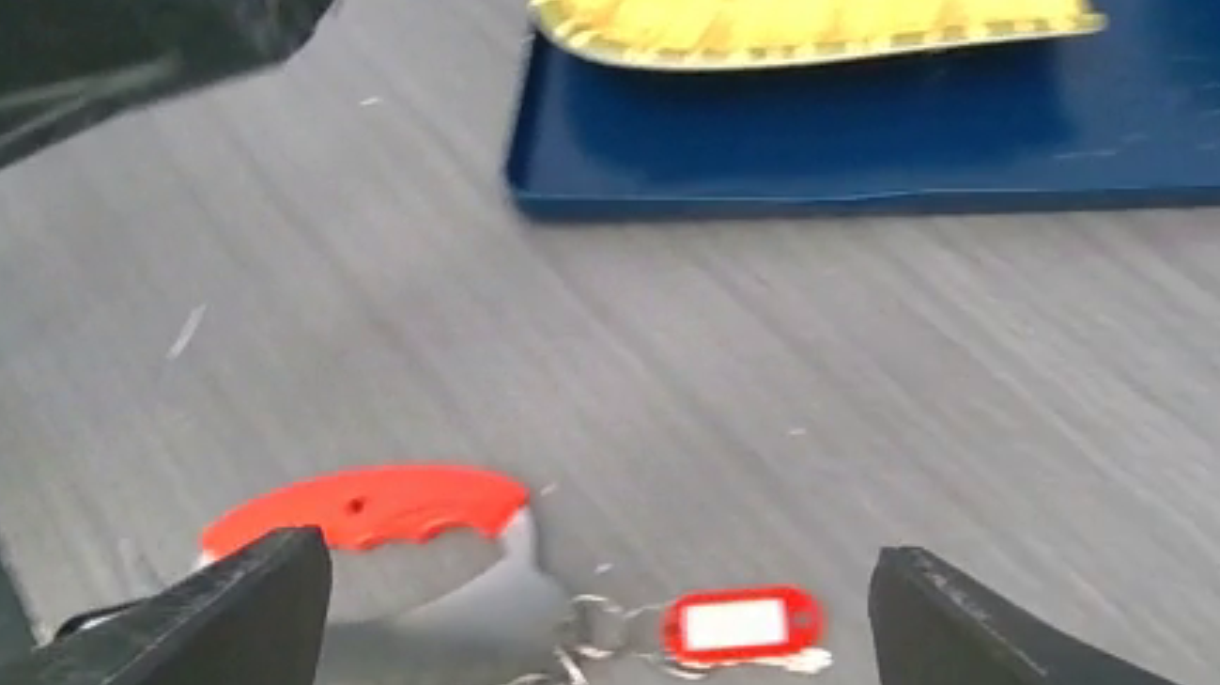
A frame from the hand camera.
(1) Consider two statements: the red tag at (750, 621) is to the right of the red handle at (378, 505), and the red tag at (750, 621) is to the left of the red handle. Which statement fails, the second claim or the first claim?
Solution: the second claim
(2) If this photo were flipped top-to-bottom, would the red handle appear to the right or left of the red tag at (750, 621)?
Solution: left
